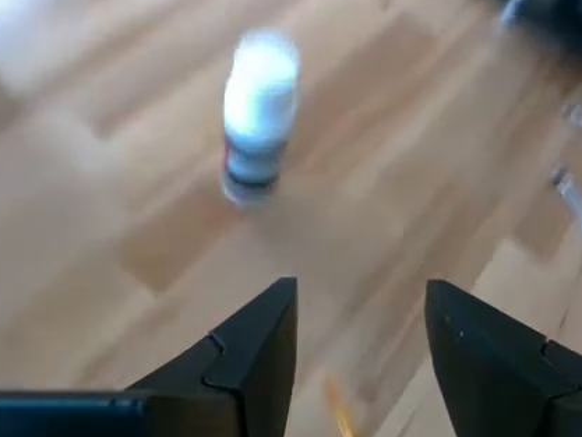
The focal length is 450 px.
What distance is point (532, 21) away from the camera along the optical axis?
1.230 ft

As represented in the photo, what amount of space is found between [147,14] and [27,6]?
0.07m

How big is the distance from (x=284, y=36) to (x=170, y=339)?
0.22 metres

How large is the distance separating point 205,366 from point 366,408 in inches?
7.61

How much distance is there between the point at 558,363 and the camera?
62 mm

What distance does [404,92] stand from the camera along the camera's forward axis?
0.32 metres

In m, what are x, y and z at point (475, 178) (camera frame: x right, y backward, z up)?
(0.127, -0.304, 0.028)

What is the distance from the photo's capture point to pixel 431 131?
0.31 m

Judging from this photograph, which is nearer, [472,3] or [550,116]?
[550,116]

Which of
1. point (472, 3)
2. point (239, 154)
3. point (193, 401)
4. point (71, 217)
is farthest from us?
point (472, 3)

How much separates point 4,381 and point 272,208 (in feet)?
0.52

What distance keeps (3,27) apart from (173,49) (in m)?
0.10

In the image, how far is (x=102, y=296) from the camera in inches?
9.31

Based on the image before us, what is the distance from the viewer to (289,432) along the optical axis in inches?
8.79

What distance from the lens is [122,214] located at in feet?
0.84

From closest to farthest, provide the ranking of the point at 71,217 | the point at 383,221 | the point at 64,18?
the point at 71,217
the point at 383,221
the point at 64,18

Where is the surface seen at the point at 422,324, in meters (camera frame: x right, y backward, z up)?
(0.076, -0.256, -0.061)

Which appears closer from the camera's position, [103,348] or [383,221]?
[103,348]

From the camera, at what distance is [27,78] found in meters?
0.28

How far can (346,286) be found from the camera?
259 mm

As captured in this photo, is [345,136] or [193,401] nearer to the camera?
[193,401]

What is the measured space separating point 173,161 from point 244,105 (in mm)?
93

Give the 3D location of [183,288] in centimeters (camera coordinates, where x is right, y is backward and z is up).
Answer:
(-5.7, -24.4, -3.7)
